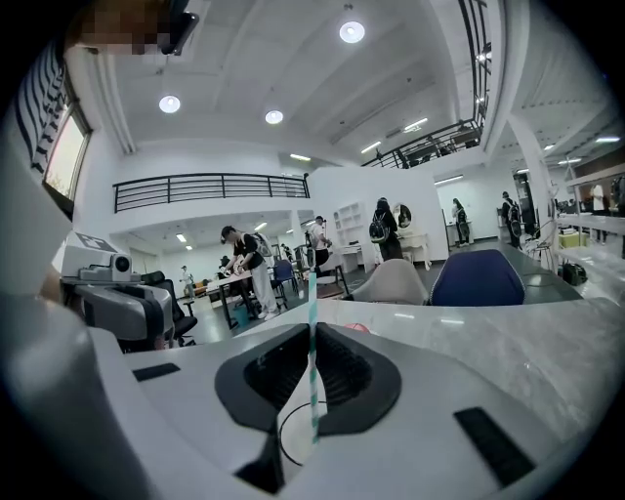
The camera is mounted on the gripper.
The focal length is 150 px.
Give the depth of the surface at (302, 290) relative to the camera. It's roughly 353.7 centimeters from the lens.
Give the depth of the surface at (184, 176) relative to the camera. It's roughly 303.0 centimeters from the lens.
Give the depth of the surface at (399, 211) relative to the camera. It's roughly 319.1 centimeters from the lens.
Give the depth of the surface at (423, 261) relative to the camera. It's roughly 292.4 centimeters from the lens.
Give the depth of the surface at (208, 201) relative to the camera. It's roughly 331.1 centimeters from the lens.
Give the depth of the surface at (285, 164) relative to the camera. It's roughly 521.3 centimeters from the lens.
